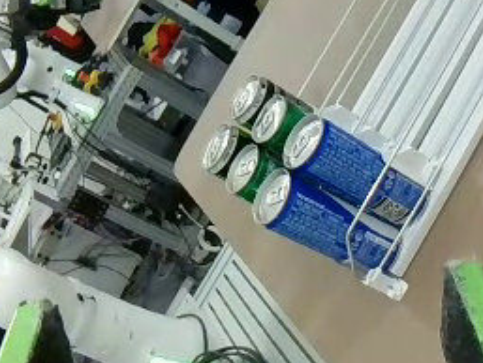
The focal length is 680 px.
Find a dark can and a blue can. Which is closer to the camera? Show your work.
Dark can: pixel (254, 164), depth: about 63.0 cm
Blue can: pixel (322, 151), depth: about 56.0 cm
Depths: 56.0 < 63.0
Answer: blue can
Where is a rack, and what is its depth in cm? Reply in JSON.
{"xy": [421, 83], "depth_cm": 71.8}
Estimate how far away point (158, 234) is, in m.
2.855
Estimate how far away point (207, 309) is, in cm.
116.3
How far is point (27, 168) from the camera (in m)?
2.905
